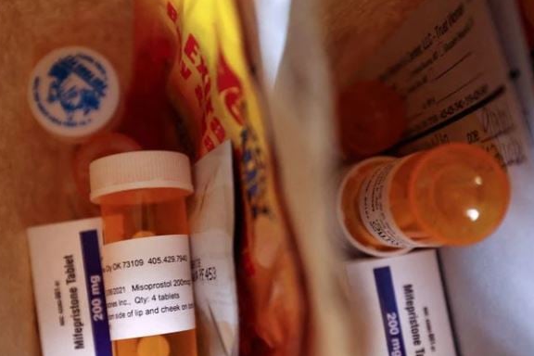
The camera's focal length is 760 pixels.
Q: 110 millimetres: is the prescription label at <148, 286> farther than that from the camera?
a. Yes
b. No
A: a.
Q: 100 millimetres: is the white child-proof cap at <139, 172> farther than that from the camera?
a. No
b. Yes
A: b.
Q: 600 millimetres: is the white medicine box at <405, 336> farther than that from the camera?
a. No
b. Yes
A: a.
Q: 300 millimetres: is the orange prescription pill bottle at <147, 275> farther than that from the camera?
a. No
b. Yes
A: a.
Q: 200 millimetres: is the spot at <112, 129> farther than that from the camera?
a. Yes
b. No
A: a.
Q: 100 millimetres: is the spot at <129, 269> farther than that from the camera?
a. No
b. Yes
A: b.
